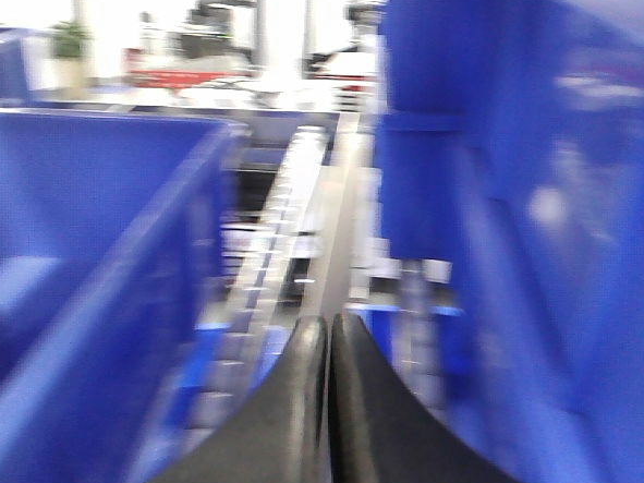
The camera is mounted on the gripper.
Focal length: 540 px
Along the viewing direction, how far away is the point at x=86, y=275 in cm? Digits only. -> 58.2
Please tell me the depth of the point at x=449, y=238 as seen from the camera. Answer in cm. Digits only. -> 52.6
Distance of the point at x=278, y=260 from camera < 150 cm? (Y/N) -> Y
